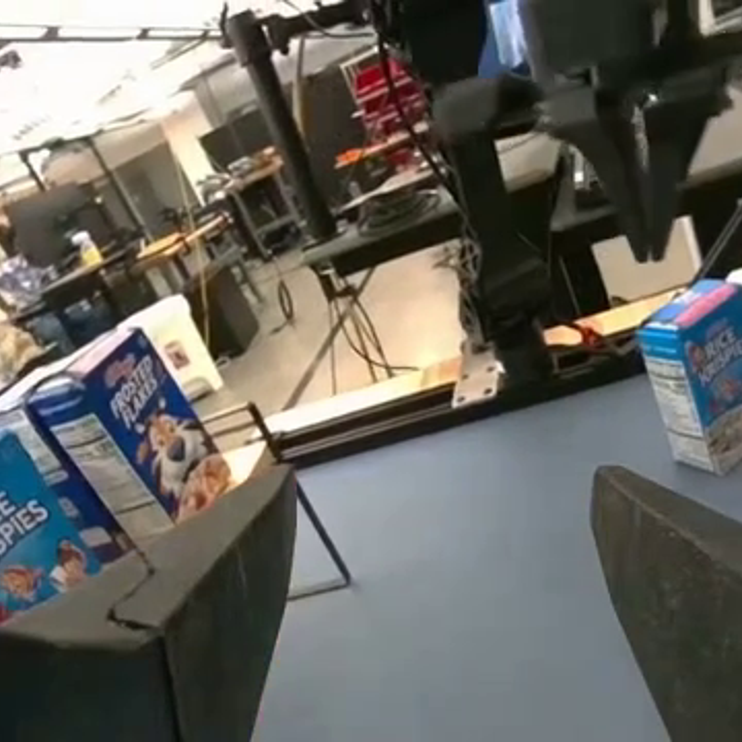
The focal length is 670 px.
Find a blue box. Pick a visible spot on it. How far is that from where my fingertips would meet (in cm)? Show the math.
Where the fingertips would meet: at (446, 494), depth ~ 11.0 cm
Blue box: at (112, 405), depth ~ 38.3 cm
Ahead = object depth - fingertip depth = 38.3 - 11.0 = 27.3 cm
Right of the fingertips ~ -16.7 cm
Down from the fingertips ~ -0.3 cm
Total distance = sqrt(ahead**2 + right**2 + down**2) = sqrt(27.3**2 + (-16.7)**2 + (-0.3)**2) = 32.0 cm
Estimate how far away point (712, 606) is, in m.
0.074
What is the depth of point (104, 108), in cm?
472.8
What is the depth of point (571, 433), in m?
0.610
